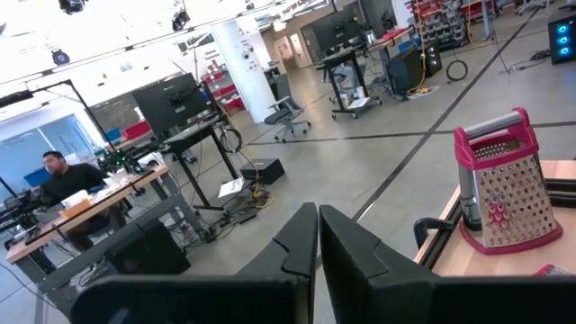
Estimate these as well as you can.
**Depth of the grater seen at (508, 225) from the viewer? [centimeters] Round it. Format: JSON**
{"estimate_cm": 52}

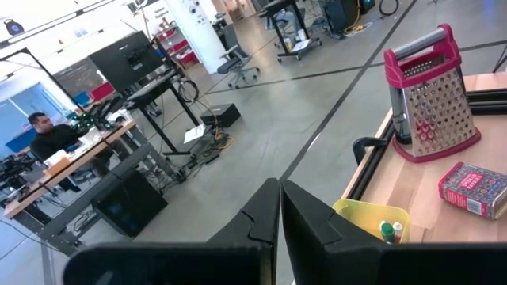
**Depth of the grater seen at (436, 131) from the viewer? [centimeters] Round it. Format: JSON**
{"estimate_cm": 51}

